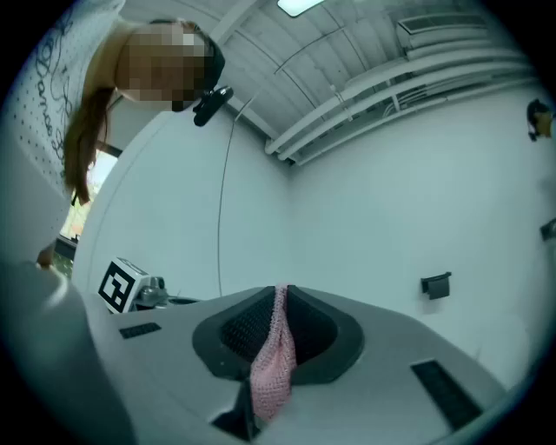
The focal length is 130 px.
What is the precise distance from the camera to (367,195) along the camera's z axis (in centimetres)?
100.1

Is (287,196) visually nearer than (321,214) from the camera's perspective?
No

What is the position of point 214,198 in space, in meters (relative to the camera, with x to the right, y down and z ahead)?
(-0.484, -0.170, 0.920)

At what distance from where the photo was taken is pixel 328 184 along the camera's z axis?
133.5 cm

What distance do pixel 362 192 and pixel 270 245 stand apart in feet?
3.140

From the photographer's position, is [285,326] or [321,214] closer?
[285,326]

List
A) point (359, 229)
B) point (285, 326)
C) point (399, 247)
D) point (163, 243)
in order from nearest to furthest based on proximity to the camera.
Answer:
point (285, 326) → point (163, 243) → point (399, 247) → point (359, 229)

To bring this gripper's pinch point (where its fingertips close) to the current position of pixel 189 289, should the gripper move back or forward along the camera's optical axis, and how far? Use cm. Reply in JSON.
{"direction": "forward", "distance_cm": 51.8}

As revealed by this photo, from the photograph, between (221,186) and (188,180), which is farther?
(221,186)

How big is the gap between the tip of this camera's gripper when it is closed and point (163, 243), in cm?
81.3

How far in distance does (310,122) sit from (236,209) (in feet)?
3.919

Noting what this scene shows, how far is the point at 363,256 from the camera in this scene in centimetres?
87.5

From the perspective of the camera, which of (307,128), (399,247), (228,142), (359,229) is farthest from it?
(307,128)

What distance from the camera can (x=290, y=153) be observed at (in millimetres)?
1571

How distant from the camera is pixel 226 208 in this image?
0.975m

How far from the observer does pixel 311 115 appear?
1137mm

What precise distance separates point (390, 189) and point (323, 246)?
0.749 meters

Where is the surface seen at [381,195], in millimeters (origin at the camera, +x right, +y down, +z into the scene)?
(841, -206, 905)

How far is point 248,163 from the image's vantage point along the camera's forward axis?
4.261 feet

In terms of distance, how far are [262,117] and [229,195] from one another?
1.196m

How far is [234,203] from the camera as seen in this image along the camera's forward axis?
3.426ft

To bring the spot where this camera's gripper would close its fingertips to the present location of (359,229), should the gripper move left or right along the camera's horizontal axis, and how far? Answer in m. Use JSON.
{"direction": "right", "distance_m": 0.658}

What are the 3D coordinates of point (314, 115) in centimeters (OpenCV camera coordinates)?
(37.7, -110.7, 112.9)

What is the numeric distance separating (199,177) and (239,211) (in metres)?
0.408

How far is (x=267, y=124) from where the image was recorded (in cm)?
132.4

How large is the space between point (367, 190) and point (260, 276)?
116.9 cm

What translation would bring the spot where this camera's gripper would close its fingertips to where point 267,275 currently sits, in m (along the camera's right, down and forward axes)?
(-0.090, 0.398, 0.947)
